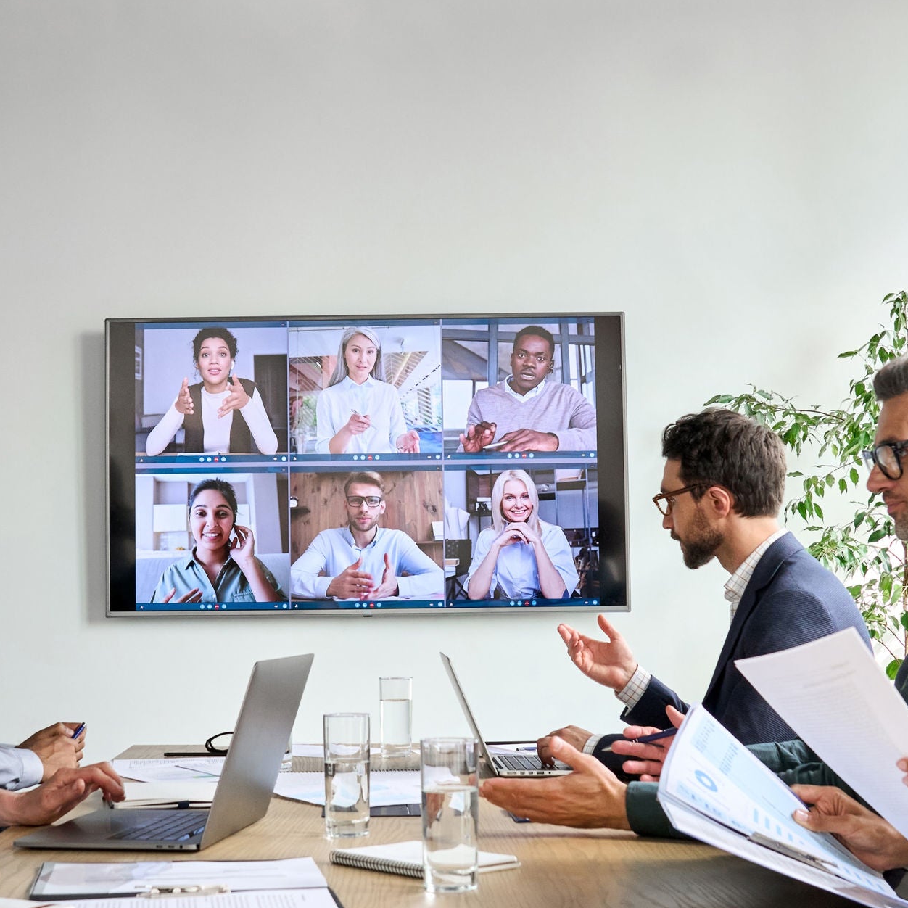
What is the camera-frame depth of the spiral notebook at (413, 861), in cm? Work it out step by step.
Edge pixels: (337, 848), (506, 869)
True size parallel to the image plane: about 20.1 cm
Size in the image = sqrt((506 - 337)^2 + (869 - 848)^2) = 170 px
Focal length: about 1240 px
Distance from the camera = focal length * true size / size in the image = 1240 * 20.1 / 170 = 146.6 cm
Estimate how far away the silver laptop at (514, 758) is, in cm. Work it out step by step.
Edge pixels: (439, 653), (568, 773)
True size parallel to the image plane: about 31.5 cm
Size in the image = sqrt((568 - 439)^2 + (773 - 653)^2) = 176 px
Distance from the camera = focal length * true size / size in the image = 1240 * 31.5 / 176 = 221.9 cm
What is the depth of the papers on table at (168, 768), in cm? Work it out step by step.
Edge pixels: (115, 770), (222, 769)
True size parallel to the image plane: about 20.1 cm
Size in the image = sqrt((222 - 115)^2 + (770 - 769)^2) = 107 px
Distance from the camera = focal length * true size / size in the image = 1240 * 20.1 / 107 = 232.9 cm
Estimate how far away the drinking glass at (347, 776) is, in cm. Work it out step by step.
Edge pixels: (347, 712), (347, 838)
True size parallel to the image plane: about 17.0 cm
Size in the image = 838 - 712 = 126 px
Distance from the camera = focal length * true size / size in the image = 1240 * 17.0 / 126 = 167.3 cm
